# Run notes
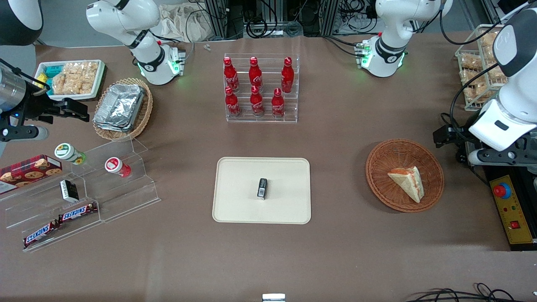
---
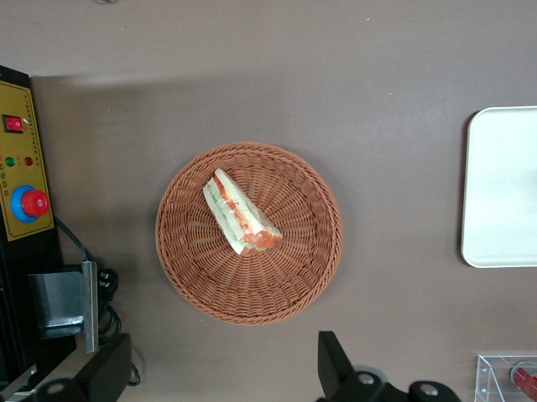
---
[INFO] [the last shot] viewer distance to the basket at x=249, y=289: 563 millimetres.
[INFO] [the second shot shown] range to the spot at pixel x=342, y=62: 518 millimetres.
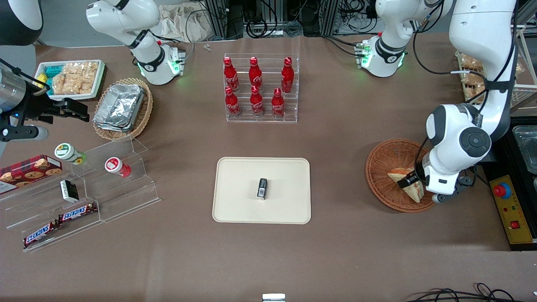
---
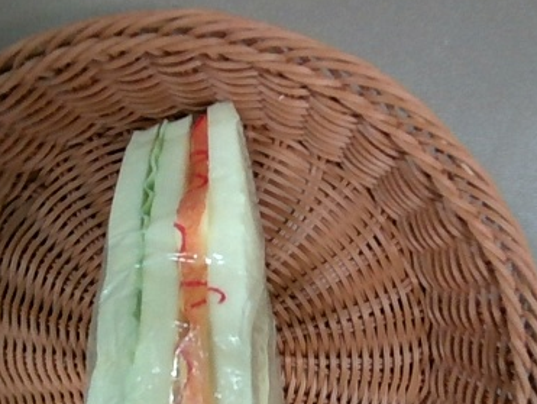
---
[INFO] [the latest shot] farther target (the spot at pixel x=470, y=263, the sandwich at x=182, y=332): The spot at pixel x=470, y=263.
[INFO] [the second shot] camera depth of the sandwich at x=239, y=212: 452 millimetres.
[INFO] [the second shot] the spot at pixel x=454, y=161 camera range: 535 millimetres.
